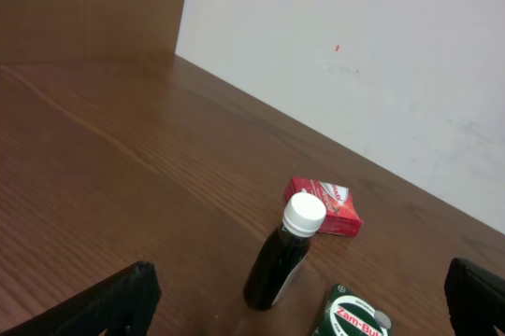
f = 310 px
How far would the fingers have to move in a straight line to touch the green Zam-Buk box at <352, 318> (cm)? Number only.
20.0
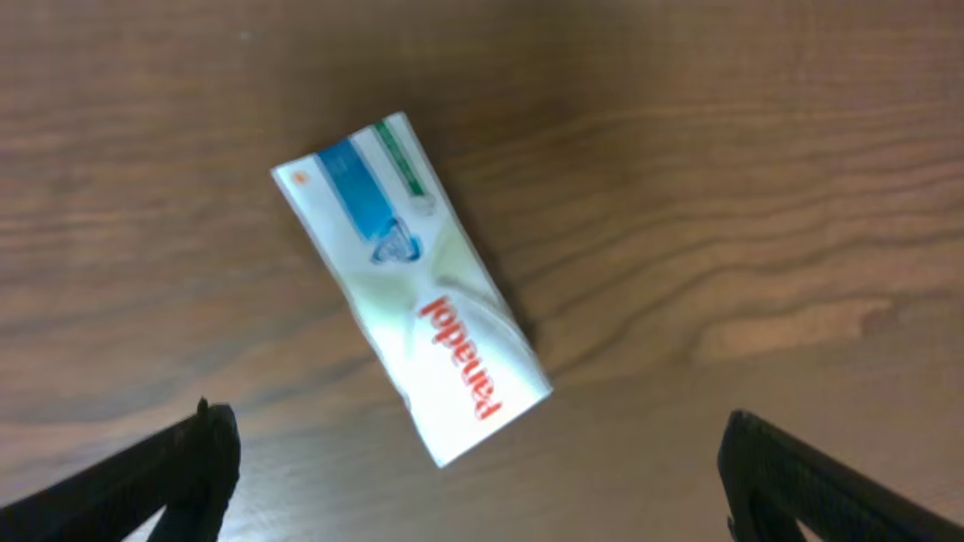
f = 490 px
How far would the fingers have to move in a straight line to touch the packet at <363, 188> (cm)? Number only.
10.7
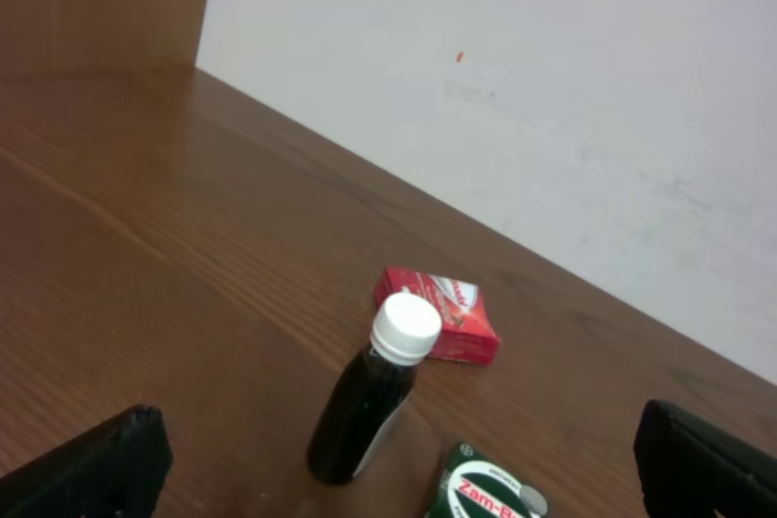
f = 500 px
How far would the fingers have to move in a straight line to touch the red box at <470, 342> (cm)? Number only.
28.8
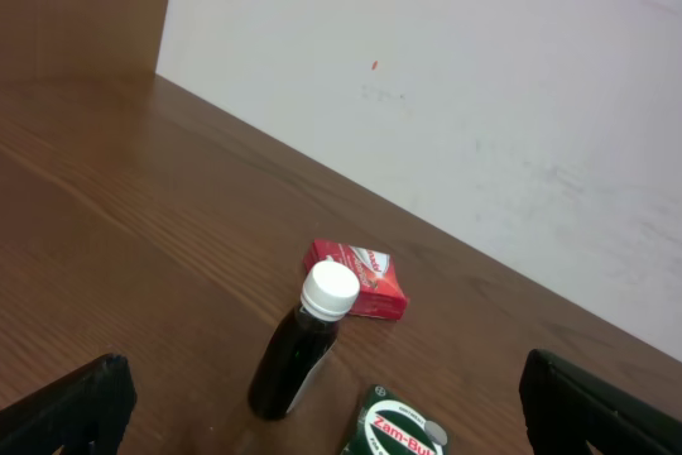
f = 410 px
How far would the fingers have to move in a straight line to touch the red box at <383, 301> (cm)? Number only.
28.9
